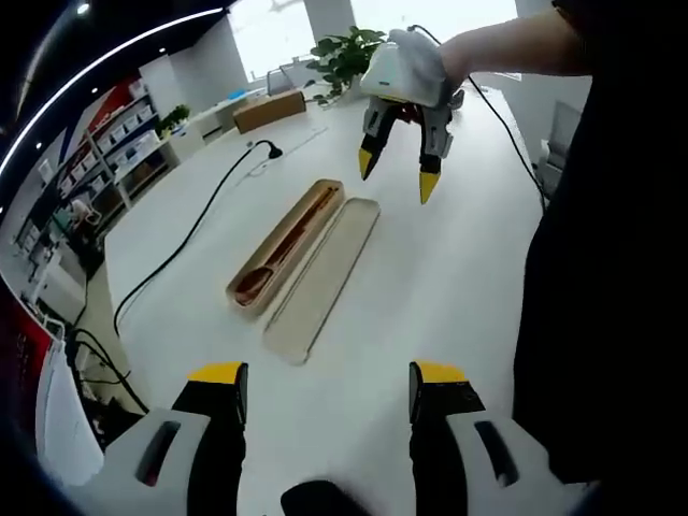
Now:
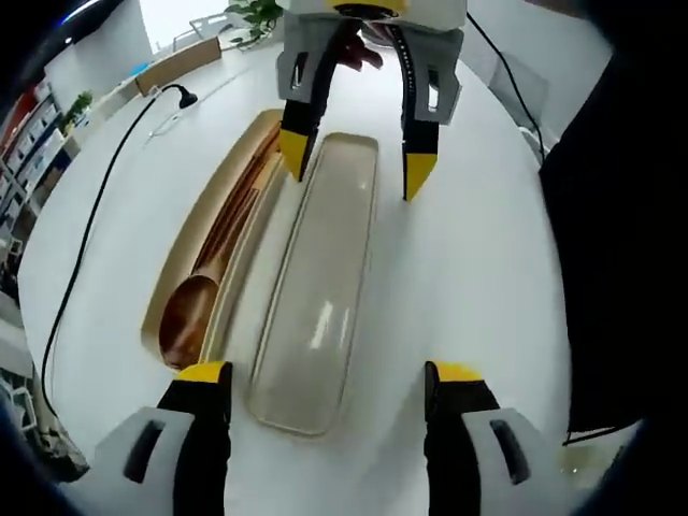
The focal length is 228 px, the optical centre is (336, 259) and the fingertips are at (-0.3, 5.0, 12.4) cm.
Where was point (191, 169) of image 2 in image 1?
[272, 208]
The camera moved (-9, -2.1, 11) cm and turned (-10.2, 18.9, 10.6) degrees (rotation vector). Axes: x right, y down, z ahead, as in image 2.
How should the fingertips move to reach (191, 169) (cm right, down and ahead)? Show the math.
In image 1: (272, 208)
Lens distortion: too large to triangulate
Depth ≈ 18.5 cm
Right of the camera ≈ -14.8 cm
Down from the camera ≈ -9.2 cm
Offset = (right, down, depth) - fingertips = (-14.8, -9.2, 18.5) - (-0.3, 5.0, 12.4) = (-14.5, -14.2, 6.1) cm
Between the fingers? no
